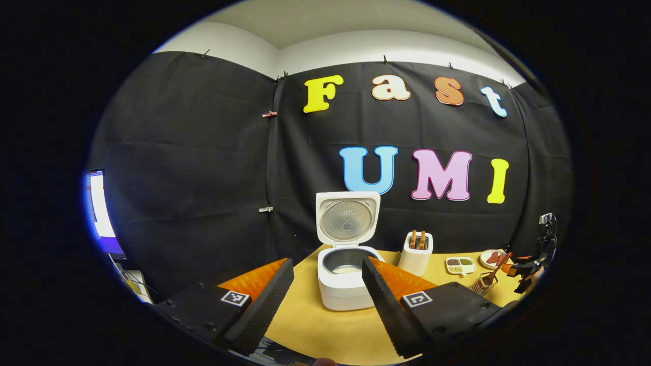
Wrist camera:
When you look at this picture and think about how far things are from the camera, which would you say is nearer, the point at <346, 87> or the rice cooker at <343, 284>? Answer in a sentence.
That's the rice cooker at <343, 284>.
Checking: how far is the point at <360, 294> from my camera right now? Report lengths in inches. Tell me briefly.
Maybe 12.7 in.
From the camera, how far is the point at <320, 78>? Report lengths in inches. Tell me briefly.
About 34.3 in.
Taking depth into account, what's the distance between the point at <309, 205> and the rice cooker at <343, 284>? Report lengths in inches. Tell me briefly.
Around 27.4 in, point to point.
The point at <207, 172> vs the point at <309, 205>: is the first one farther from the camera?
No.
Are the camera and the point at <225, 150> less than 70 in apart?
Yes.
